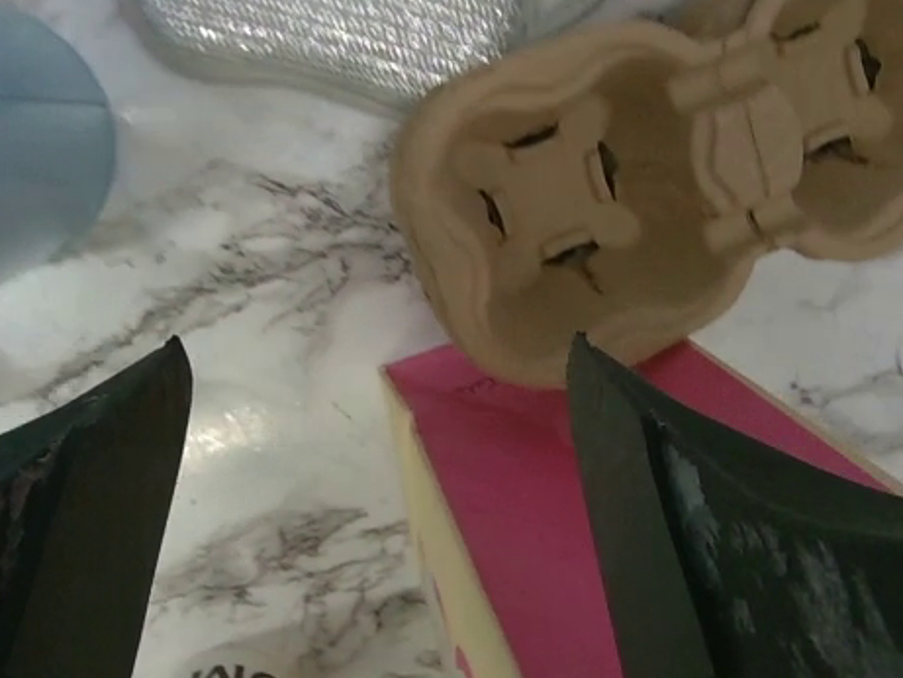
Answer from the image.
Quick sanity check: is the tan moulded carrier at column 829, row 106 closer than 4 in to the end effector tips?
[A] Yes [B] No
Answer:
B
